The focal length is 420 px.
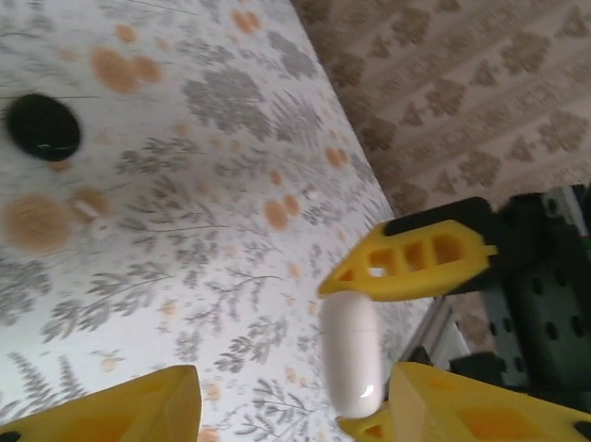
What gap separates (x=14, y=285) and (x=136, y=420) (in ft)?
0.755

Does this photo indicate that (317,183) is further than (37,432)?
Yes

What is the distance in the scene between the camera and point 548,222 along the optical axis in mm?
148

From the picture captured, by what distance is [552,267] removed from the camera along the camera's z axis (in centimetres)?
14.2

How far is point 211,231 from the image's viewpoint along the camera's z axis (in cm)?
39.4

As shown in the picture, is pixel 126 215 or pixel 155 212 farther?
pixel 155 212

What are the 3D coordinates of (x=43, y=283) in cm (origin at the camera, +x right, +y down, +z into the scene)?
(-16.1, 4.0, 25.8)

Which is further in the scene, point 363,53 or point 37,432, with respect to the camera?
point 363,53

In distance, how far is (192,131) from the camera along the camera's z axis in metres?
0.426

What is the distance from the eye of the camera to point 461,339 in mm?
803

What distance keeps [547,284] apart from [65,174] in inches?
11.97

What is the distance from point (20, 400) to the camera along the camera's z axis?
226 millimetres

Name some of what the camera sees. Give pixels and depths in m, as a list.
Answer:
- tiny white earbud (99,223): 0.306 m
- black round puck (43,126): 0.278 m

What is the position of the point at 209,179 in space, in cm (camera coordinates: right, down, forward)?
(-8.7, -4.2, 41.9)

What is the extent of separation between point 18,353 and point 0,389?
2.1 cm

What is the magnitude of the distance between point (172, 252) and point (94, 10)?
242mm

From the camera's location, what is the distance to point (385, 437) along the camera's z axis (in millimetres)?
137

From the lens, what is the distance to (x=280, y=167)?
532 mm
